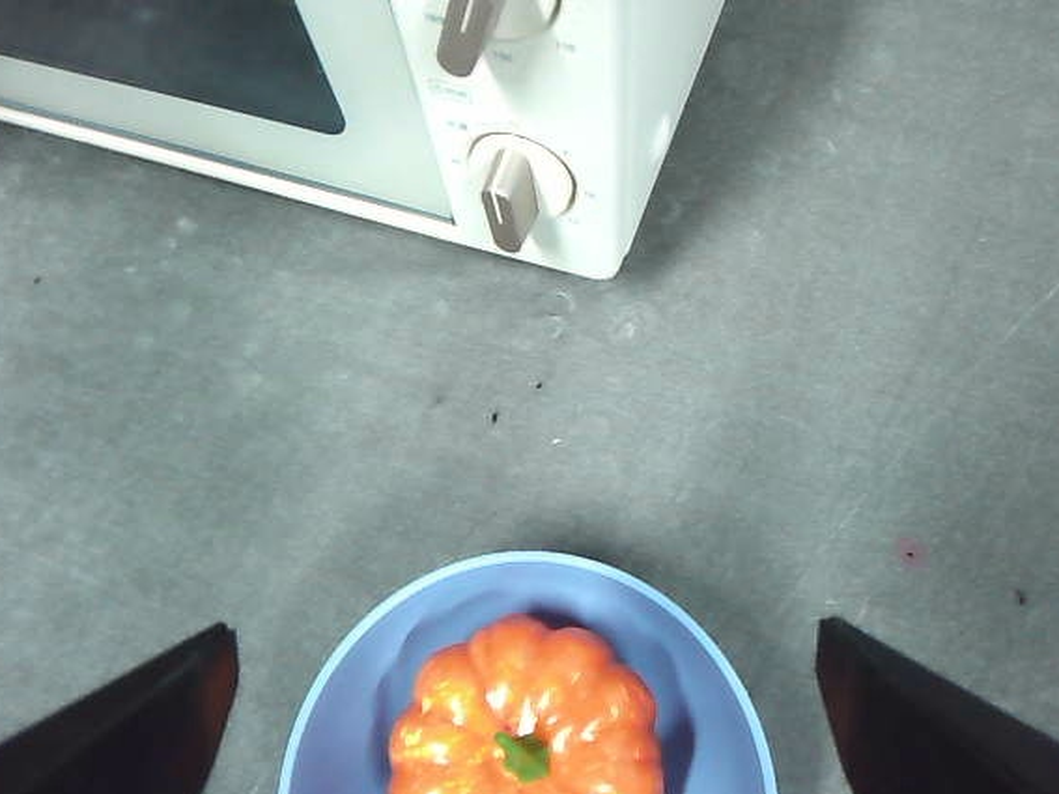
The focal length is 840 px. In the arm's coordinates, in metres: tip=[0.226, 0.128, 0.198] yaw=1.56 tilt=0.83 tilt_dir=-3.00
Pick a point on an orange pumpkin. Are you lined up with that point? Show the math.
Orange pumpkin: at (525, 757)
Spot straight below the gripper: (595, 740)
Error right in the picture ≈ -0.019 m
Error up in the picture ≈ -0.004 m
Picture right, in the arm's axes = (cos(yaw), sin(yaw)) = (cos(1.56), sin(1.56)) = (0.011, 1.000)
Picture up, in the arm's axes = (-sin(yaw), cos(yaw)) = (-1.000, 0.011)
Move = error right * picture right + error up * picture up = -0.019 * (0.011, 1.000) + (-0.004) * (-1.000, 0.011) = (0.004, -0.019) m
Goal = tip + move = (0.226, 0.128) + (0.004, -0.019) = (0.230, 0.109) m
Length of the move = sqrt(0.004^2 + (-0.019)^2) = 0.019 m
Lined up (within 0.02 m)? 0.019 < 0.02, so yes
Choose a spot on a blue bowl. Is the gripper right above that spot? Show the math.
Blue bowl: at (353, 694)
Spot straight below the gripper: (595, 740)
Error right in the picture ≈ -0.074 m
Error up in the picture ≈ 0.016 m
Picture right, in the arm's axes = (cos(yaw), sin(yaw)) = (cos(1.56), sin(1.56)) = (0.011, 1.000)
Picture up, in the arm's axes = (-sin(yaw), cos(yaw)) = (-1.000, 0.011)
Move = error right * picture right + error up * picture up = -0.074 * (0.011, 1.000) + 0.016 * (-1.000, 0.011) = (-0.017, -0.074) m
Goal = tip + move = (0.226, 0.128) + (-0.017, -0.074) = (0.209, 0.054) m
Length of the move = sqrt((-0.017)^2 + (-0.074)^2) = 0.076 m
Lined up (within 0.02 m)? 0.076 >= 0.02, so no
